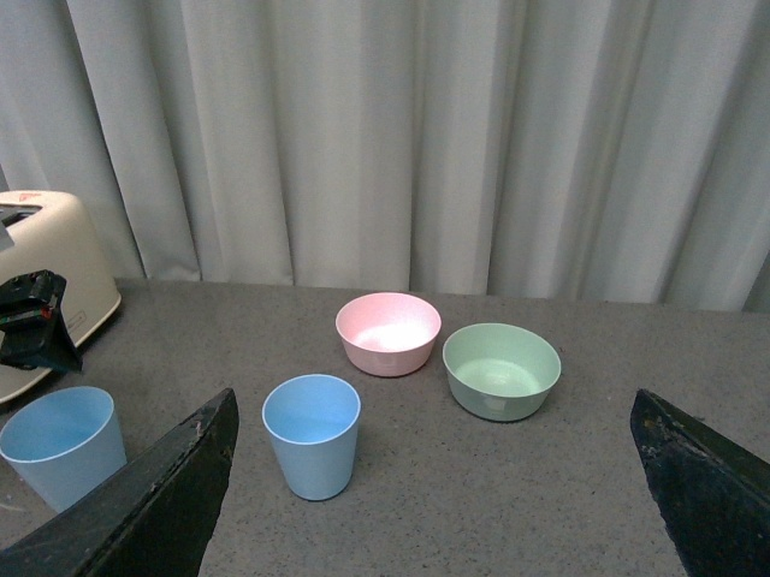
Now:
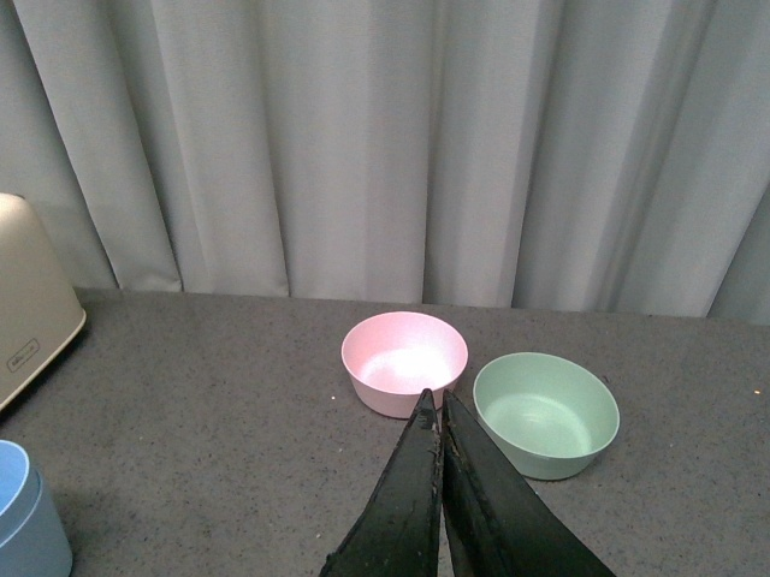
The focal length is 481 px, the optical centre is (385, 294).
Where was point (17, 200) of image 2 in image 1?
[72, 197]
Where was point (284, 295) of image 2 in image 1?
[289, 284]
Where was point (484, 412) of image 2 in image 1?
[454, 371]
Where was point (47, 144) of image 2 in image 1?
[94, 153]
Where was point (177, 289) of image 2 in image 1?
[197, 278]
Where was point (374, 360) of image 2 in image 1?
[364, 332]
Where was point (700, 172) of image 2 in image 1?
[642, 176]
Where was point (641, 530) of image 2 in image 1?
[574, 457]
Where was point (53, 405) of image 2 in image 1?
[96, 366]
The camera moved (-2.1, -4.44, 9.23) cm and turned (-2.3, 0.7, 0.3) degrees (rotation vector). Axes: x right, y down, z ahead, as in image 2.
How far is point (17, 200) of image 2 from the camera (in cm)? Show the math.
Match in image 1: (72, 197)
Lens distortion: small
Corrected for the turn = (72, 197) rotated by (2.3, -0.7, -0.3) degrees = (60, 178)
Shift in x = 60 − 17 = 43 px
Pixels from centre = 60 − 385 = -325 px
Depth = (focal length × move right − pixels from centre × move ahead) / shift = (481 × (-2.1) − (-325) × 9.23) / 43 = (-1010.1 − (-2999.75)) / 43 = 1989.65 / 43 = 46.3 cm
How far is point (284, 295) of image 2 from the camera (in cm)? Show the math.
Match in image 1: (289, 284)
Lens distortion: small
Corrected for the turn = (289, 284) rotated by (2.3, -0.7, -0.3) degrees = (283, 265)
Shift in y = 265 − 295 = -30 px
Pixels from centre = 265 − 294 = -29 px
Depth = (focal length × move down − pixels from centre × move ahead) / shift = (481 × (-4.44) − (-29) × 9.23) / (-30) = (-2135.64 − (-267.67)) / (-30) = -1867.97 / (-30) = 62.3 cm
